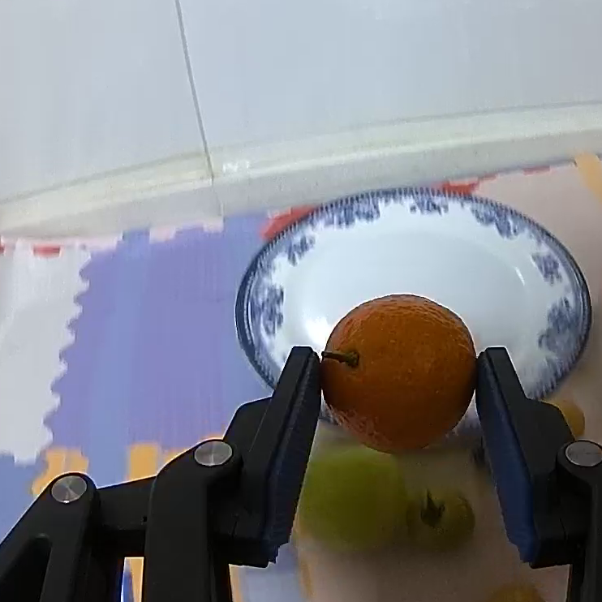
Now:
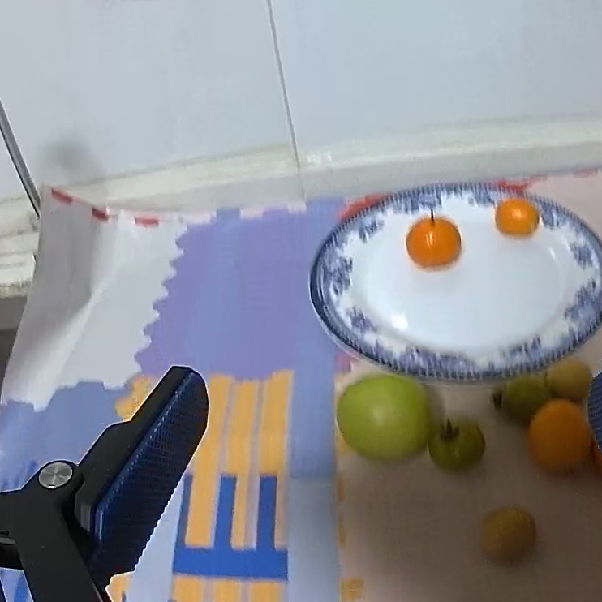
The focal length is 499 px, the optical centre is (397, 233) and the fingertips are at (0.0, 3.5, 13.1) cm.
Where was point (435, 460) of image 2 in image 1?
[417, 542]
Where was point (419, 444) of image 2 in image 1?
[396, 524]
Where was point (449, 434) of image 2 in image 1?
[430, 510]
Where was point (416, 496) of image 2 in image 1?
[401, 585]
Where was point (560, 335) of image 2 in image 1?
[538, 368]
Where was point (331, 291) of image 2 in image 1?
[262, 331]
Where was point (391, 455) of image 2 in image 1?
[363, 540]
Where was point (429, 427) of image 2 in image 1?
[406, 503]
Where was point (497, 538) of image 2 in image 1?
out of view
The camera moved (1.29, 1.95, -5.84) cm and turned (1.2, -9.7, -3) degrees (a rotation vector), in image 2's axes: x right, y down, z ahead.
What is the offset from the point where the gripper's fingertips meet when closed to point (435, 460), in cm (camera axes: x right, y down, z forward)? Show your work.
In image 1: (417, 542)
Lens distortion: too large to triangulate
Depth by eye ≈ 23.2 cm
Right of the camera ≈ 1.9 cm
Down from the camera ≈ 11.4 cm
Offset = (right, down, depth) - fingertips = (1.9, 11.4, 23.2) - (0.0, 3.5, 13.1) = (1.9, 7.9, 10.1) cm
If I closed now, would that point be between the fingertips? no
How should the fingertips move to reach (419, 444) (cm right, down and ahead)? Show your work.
In image 1: (396, 524)
Lens distortion: too large to triangulate
Depth by eye ≈ 23.2 cm
Right of the camera ≈ 1.1 cm
Down from the camera ≈ 10.4 cm
Offset = (right, down, depth) - fingertips = (1.1, 10.4, 23.2) - (0.0, 3.5, 13.1) = (1.1, 6.9, 10.1) cm
If I closed now, would that point be between the fingertips? no
